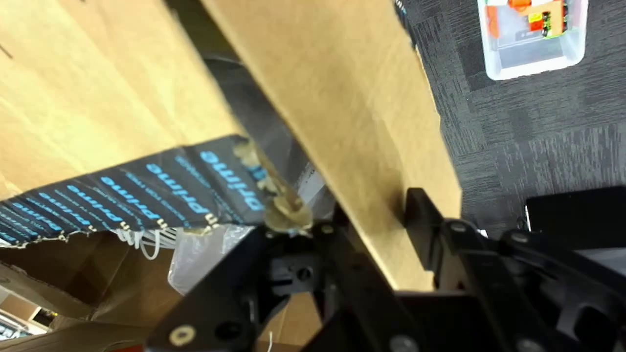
Depth-wise, which is further back, point (430,257) or point (539,202)?
point (539,202)
Is point (545,115) farther from the camera than point (385,320)? Return a boolean.
true
What's the z-distance of point (583,188) from the camera? (in millimetres) Digits only.
1551
What is the distance between point (539,202) and point (583,188), measured point to point? (in millimetres) Digits only.
173
Does the gap between the lens and point (403,203) exceed 80 mm? Return a boolean.
true
What's the z-distance of point (227,295) from the camera? (in millimetres) Digits only.
92
